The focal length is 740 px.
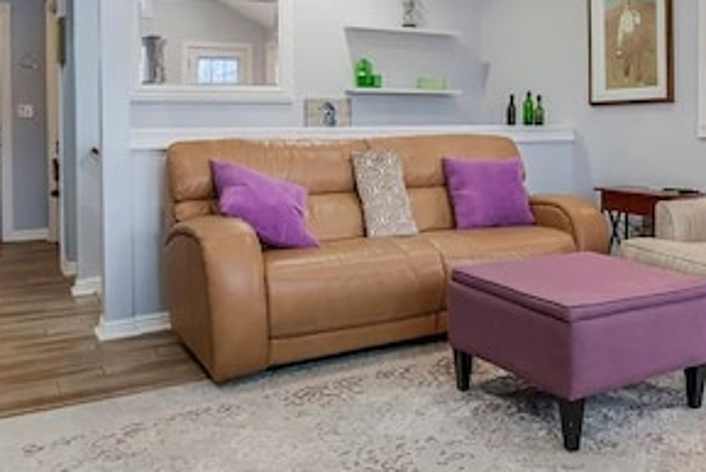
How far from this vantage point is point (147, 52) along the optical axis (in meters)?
4.99

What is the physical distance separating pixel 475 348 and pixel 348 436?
1.77 ft

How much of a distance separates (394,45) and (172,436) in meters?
3.84

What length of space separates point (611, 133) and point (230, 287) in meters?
2.97

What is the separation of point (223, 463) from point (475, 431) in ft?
2.62

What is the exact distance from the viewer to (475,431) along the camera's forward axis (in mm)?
2553

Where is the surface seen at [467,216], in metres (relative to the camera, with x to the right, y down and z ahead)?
(0.63, -0.11, 3.99)

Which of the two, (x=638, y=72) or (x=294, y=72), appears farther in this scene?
(x=294, y=72)

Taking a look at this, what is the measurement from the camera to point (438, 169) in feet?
13.7

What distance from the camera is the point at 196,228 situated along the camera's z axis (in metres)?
3.23

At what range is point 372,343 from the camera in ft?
11.1

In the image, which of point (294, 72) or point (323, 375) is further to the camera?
point (294, 72)

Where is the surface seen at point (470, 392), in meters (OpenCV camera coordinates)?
(0.46, 0.58, 2.89)

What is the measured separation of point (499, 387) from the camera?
292 cm

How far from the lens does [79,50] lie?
4.66 meters

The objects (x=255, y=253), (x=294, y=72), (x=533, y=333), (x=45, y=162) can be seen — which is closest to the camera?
(x=533, y=333)

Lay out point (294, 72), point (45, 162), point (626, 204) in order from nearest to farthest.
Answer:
point (626, 204)
point (294, 72)
point (45, 162)

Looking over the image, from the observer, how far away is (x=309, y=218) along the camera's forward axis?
12.5ft

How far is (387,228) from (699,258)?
60.6 inches

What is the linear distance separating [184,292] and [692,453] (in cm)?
213

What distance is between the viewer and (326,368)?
3305mm

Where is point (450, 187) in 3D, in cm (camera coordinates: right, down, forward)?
(55, -27, 408)

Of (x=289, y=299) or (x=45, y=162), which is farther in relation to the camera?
(x=45, y=162)
